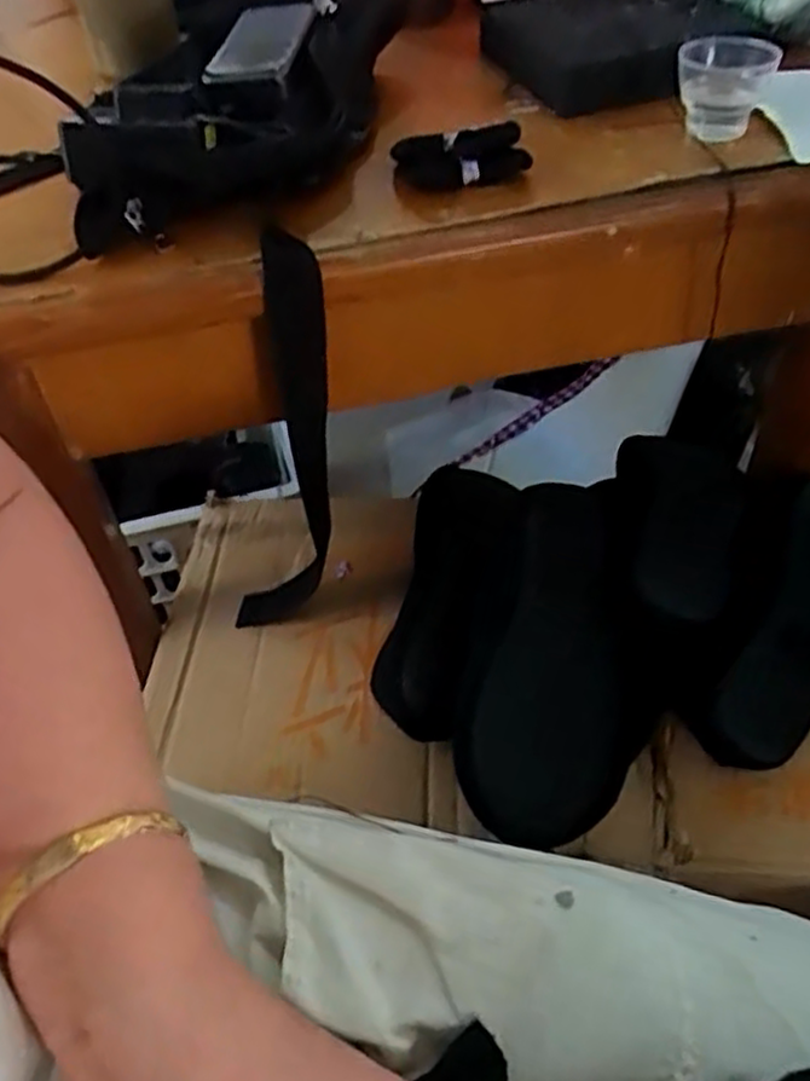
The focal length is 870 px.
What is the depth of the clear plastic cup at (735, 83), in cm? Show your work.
Edges: (727, 36), (727, 143)
Actual size ≈ 6.4 cm
Size in pixels = 143 - 36 = 107 px
Distance from the camera = focal length · actual size / size in pixels = 870 · 6.4 / 107 = 52.0 cm
